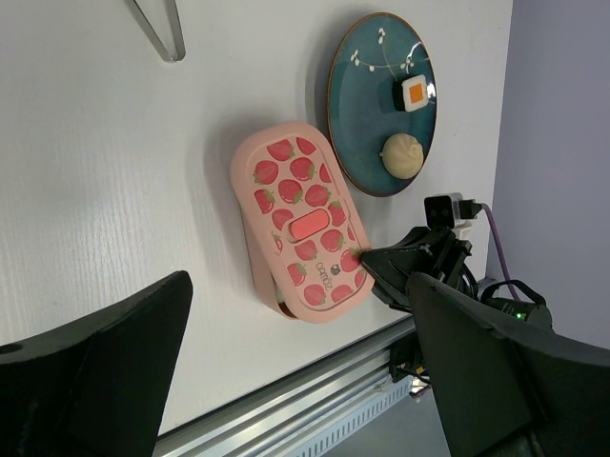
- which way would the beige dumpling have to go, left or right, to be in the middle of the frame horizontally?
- Left.
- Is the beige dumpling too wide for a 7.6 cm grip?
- No.
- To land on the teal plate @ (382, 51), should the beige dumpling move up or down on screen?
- Up.
